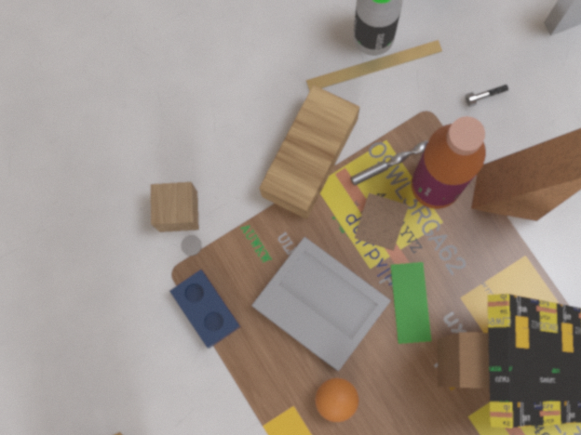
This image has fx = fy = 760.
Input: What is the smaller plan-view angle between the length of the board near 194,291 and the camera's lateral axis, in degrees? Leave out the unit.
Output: 55
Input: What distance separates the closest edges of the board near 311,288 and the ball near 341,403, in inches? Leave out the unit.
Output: 0.3
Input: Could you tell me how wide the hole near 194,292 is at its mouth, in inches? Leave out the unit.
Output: 0.8
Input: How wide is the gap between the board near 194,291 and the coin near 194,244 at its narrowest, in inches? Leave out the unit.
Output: 0.8
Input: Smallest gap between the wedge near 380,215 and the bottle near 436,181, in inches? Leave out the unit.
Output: 0.6
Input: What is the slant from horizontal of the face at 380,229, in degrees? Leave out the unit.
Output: 20
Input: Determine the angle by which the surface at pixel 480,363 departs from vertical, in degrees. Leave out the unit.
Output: 90
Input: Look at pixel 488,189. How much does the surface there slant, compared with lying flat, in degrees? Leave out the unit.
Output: 71
